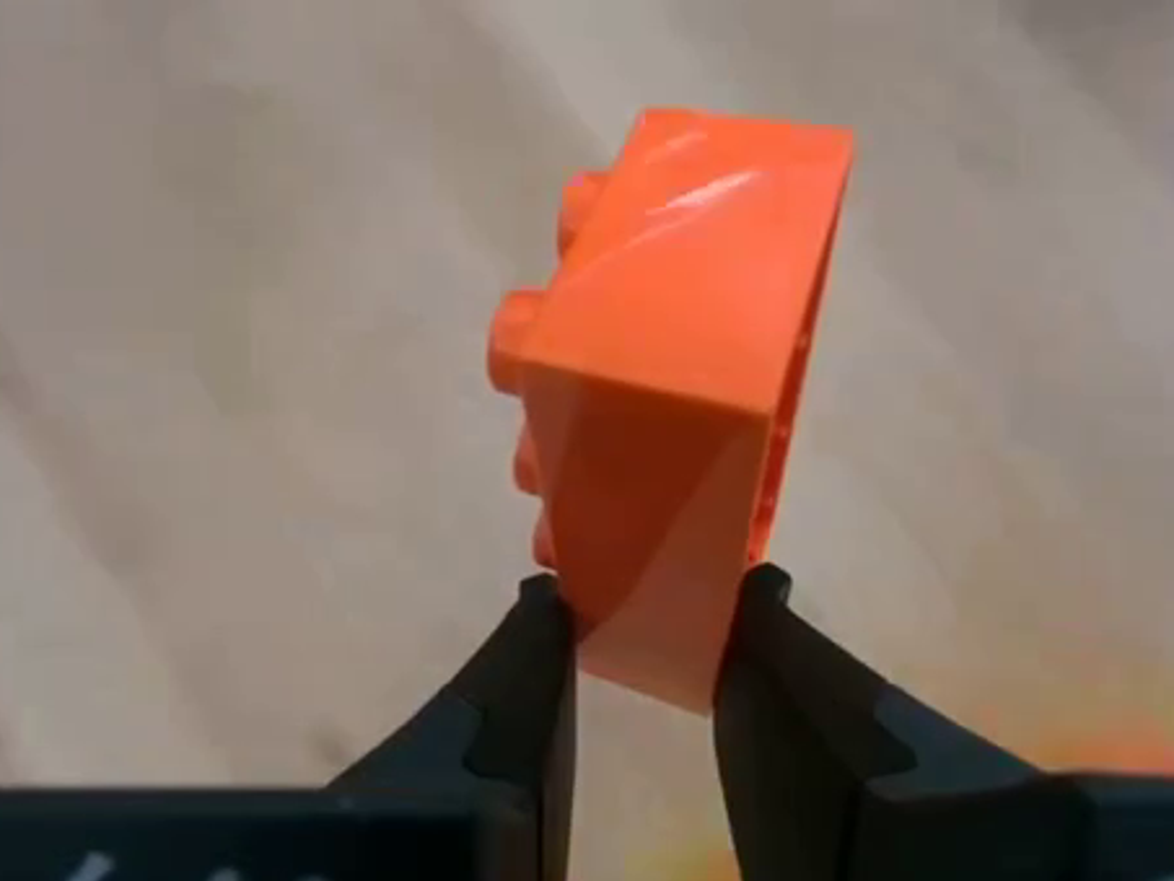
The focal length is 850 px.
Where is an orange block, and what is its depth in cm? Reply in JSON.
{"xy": [649, 353], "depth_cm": 6.6}
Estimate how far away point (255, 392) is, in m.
0.25
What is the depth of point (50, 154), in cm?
26.7
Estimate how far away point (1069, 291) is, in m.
0.26
